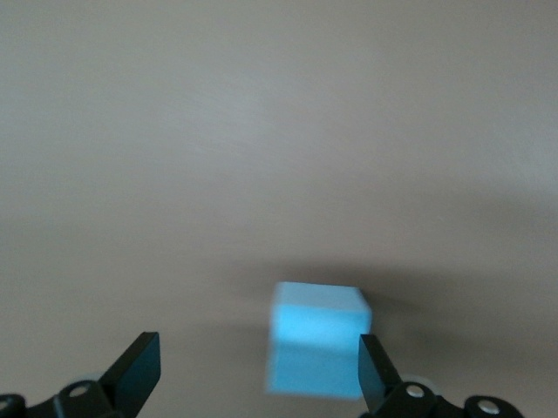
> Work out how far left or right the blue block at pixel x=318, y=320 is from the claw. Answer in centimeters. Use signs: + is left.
-3.1
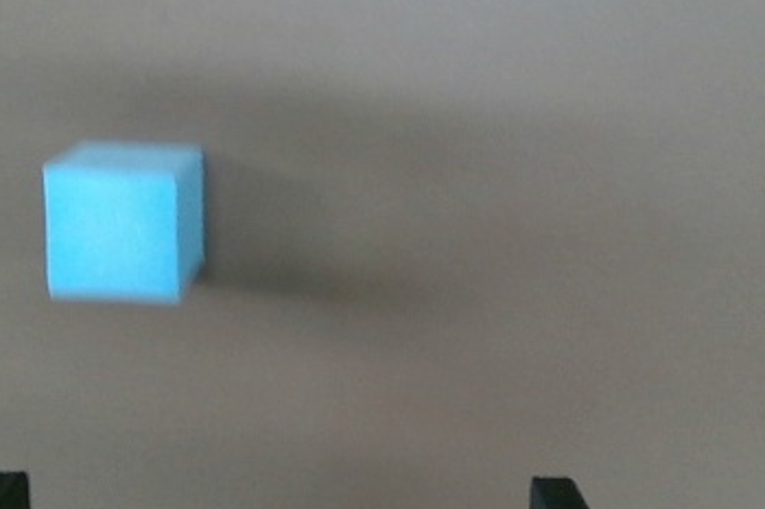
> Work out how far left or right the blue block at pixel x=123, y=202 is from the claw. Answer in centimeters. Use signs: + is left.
8.4
